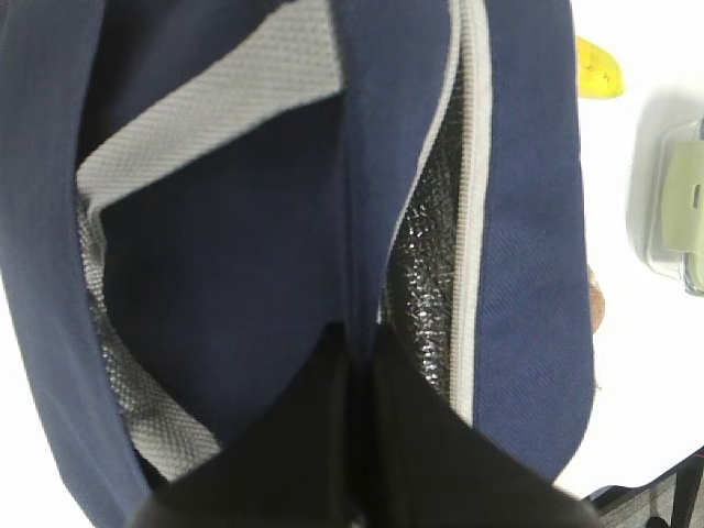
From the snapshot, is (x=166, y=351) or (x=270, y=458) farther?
(x=166, y=351)

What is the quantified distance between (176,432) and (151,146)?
0.066 metres

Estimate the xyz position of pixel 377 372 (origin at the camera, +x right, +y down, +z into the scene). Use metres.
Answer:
(0.005, 0.023, 0.097)

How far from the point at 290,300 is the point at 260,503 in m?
0.062

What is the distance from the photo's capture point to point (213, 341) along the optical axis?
12.4cm

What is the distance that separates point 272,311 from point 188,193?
0.031 m

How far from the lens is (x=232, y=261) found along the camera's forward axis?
118 millimetres

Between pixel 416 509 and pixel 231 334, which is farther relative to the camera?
pixel 231 334

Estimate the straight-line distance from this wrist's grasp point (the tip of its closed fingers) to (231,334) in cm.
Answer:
3.2

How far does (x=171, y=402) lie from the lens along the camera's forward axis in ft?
0.426

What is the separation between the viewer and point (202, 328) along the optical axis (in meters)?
0.124

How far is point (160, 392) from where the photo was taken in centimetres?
13.0

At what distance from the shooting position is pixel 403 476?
6.5 centimetres

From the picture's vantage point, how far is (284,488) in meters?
0.060

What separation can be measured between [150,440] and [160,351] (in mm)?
20

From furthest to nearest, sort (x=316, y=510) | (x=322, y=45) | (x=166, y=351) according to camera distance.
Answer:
(x=166, y=351)
(x=322, y=45)
(x=316, y=510)

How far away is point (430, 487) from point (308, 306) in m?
0.058

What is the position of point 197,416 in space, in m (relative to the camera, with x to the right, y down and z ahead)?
(-0.037, 0.040, 0.129)

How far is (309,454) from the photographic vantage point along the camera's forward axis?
2.75 inches

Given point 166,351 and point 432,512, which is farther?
point 166,351

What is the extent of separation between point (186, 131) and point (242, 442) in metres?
0.061

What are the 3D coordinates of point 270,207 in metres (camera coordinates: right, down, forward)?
(-0.017, -0.008, 0.113)

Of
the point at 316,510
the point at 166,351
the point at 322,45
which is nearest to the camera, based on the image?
the point at 316,510

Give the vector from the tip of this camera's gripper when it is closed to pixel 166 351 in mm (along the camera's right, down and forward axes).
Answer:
(-46, -7, 8)

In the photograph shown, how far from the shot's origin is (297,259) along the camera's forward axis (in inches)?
4.49
